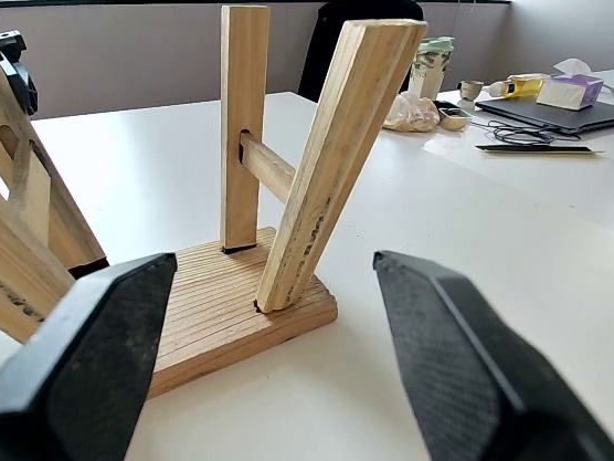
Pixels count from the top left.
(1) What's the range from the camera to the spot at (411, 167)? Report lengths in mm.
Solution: 574
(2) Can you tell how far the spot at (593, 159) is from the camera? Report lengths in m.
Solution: 0.608
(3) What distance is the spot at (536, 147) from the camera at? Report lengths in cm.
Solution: 64.2
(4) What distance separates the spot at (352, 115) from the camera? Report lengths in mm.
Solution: 159
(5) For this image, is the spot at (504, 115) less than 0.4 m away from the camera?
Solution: No
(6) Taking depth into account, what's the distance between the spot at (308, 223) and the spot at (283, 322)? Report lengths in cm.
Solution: 9.3
